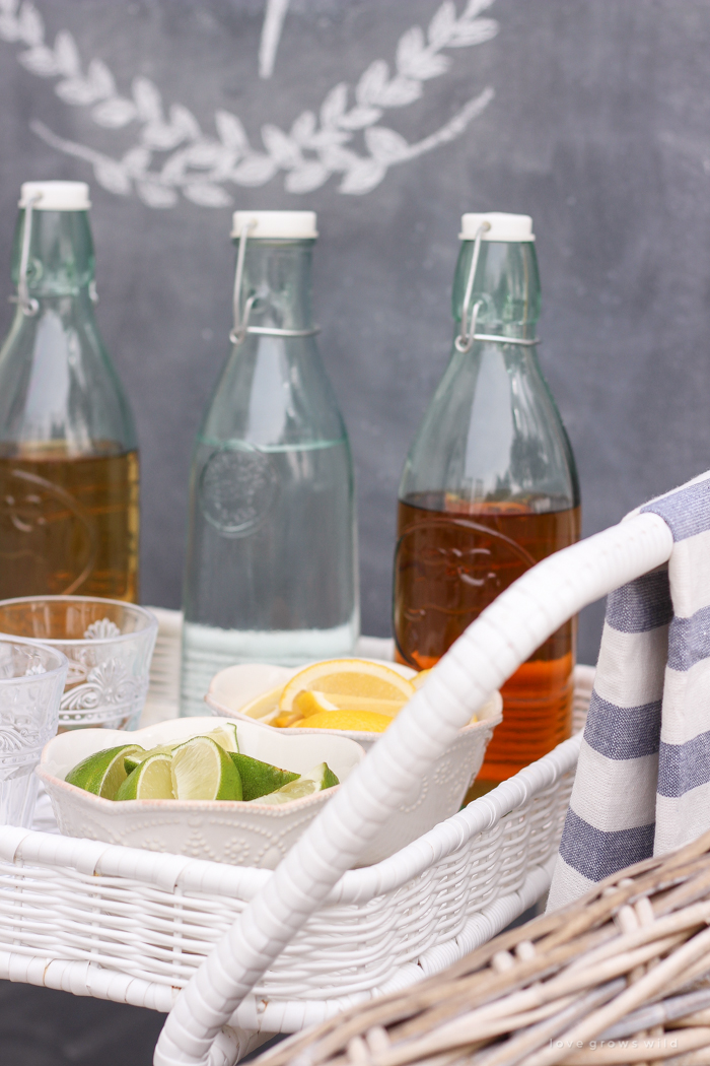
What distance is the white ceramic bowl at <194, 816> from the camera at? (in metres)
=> 0.665 metres.
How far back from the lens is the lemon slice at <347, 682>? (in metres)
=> 0.814 metres.
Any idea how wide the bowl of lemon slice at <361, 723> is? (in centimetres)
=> 13.0 centimetres.
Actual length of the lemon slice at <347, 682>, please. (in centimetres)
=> 6.2 centimetres.
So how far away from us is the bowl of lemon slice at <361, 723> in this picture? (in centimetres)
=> 75.7 centimetres.
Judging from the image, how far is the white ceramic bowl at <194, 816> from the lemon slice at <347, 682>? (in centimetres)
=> 16.6 centimetres.
